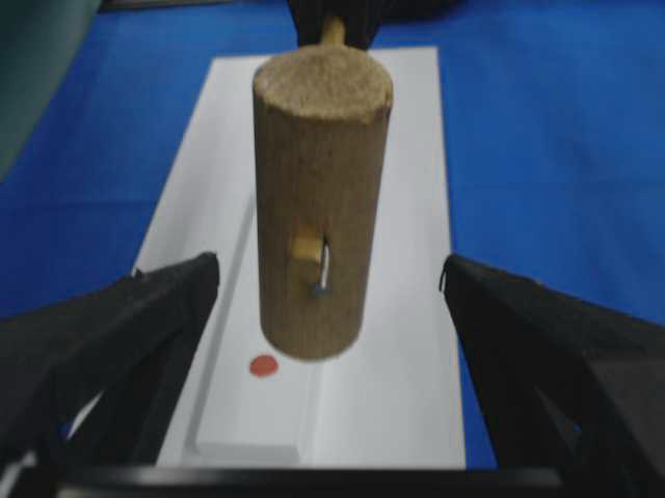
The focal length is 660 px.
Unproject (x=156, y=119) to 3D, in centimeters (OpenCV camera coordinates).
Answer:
(-14.9, -11.5, 60.0)

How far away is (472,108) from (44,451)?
52.0cm

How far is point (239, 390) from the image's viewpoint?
0.356 meters

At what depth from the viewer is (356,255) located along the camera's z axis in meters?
0.231

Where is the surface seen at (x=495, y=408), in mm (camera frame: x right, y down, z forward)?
(34, 32, 131)

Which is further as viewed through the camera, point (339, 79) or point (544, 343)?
point (339, 79)

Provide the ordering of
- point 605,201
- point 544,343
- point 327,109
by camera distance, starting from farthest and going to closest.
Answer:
1. point 605,201
2. point 327,109
3. point 544,343

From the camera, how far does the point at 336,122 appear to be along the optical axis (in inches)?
7.27

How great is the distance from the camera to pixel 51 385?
91 mm

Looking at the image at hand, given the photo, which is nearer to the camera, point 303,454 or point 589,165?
point 303,454

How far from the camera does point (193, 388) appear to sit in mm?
381

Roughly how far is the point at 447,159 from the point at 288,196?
0.333 metres

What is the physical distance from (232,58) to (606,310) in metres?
0.595

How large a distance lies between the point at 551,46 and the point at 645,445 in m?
0.594

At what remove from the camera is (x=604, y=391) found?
0.088 m

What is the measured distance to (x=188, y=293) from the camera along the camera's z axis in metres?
0.144

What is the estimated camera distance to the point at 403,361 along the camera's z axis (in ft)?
1.260

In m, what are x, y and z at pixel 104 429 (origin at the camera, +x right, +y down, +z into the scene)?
(-0.042, 0.036, 0.128)

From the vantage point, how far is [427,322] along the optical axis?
402mm

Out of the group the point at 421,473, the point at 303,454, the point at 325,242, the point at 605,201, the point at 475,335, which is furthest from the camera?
the point at 605,201

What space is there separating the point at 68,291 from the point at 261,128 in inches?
12.35

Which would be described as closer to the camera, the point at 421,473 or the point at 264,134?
the point at 421,473

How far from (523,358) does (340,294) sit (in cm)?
13.0
